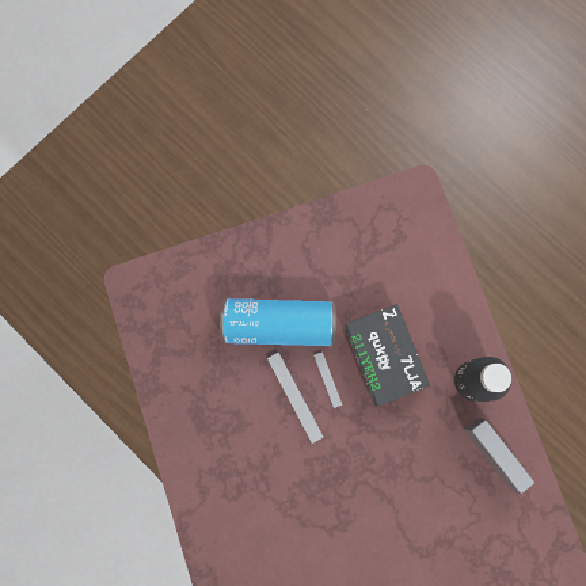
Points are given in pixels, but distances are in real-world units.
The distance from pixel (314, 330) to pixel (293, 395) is 8.9 centimeters.
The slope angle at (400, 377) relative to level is 0 degrees.
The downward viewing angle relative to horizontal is 81 degrees.
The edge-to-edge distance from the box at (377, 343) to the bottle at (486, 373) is 3.6 centimeters.
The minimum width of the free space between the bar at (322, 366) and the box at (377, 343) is 3.6 centimeters.
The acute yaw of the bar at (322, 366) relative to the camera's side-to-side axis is 70 degrees.
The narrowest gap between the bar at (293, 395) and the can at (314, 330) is 1.3 centimeters.
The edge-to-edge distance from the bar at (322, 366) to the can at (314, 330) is 1.3 centimeters.
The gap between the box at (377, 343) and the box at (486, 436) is 6.7 centimeters.
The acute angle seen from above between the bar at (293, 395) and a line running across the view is 62 degrees.
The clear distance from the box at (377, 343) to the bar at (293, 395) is 7.2 centimeters.
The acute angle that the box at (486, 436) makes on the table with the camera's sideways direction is 53 degrees.
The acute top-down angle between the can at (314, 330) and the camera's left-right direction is 2 degrees.
